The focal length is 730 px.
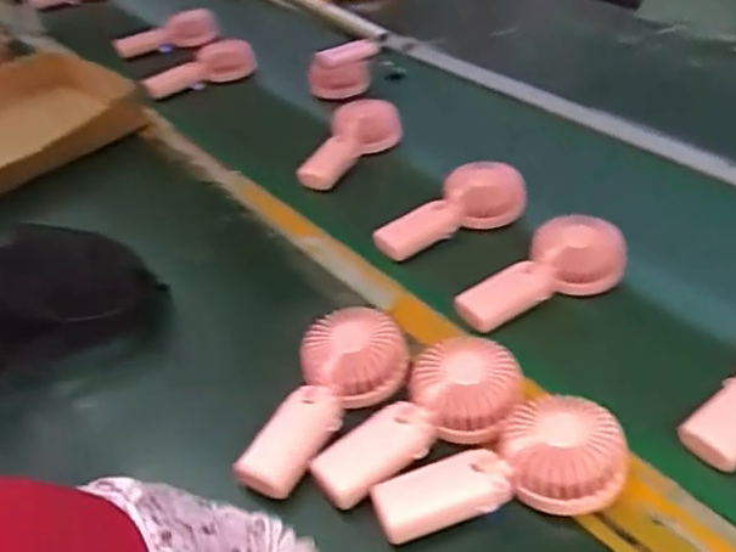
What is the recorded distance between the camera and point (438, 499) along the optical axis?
50.6 cm

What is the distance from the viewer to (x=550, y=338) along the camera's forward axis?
2.341ft

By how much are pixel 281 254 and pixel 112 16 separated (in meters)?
0.564

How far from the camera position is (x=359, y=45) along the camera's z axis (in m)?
1.066

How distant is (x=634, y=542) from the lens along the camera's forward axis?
1.632 feet

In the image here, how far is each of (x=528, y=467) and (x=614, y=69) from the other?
0.859 metres

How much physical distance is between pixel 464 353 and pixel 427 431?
7.1 cm

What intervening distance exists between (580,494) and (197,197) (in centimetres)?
56.8

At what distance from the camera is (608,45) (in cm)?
115.0

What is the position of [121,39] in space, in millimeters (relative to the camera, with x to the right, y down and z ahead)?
(-369, -354, 1093)

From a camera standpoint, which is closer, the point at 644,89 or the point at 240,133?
the point at 240,133

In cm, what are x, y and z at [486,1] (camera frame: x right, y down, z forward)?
(19.7, -45.7, 121.6)

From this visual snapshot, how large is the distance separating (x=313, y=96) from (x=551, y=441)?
2.261 feet

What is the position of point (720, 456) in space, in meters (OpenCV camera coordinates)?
(0.262, 0.134, 0.542)

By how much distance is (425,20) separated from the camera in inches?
50.26

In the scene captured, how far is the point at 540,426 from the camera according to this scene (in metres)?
0.526

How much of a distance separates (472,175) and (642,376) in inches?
10.84

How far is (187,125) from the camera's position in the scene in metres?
1.049

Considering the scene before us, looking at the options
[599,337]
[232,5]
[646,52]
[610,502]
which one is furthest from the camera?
[232,5]

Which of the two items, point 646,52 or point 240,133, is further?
point 646,52

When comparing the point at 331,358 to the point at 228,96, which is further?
the point at 228,96

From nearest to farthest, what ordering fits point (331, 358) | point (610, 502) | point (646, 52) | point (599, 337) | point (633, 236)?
point (610, 502)
point (331, 358)
point (599, 337)
point (633, 236)
point (646, 52)

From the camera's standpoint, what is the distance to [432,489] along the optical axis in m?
0.513
